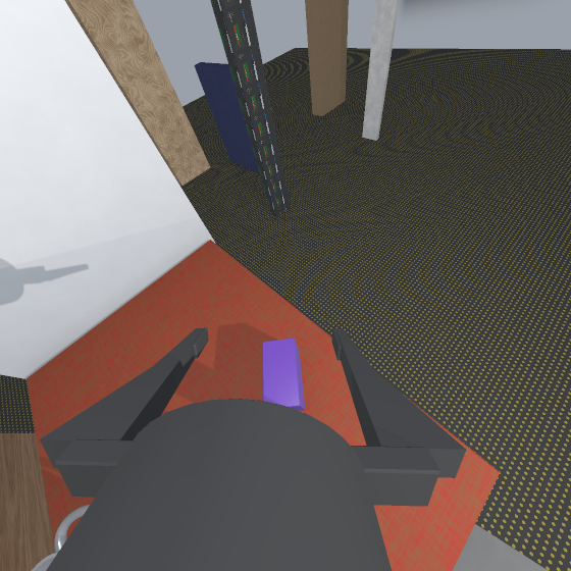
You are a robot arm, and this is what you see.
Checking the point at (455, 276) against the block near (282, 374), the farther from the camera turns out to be the point at (455, 276).
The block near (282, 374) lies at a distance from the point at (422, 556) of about 26 centimetres.
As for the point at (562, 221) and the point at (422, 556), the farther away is the point at (562, 221).
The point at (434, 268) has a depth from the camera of 128 centimetres.
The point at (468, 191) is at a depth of 155 centimetres.
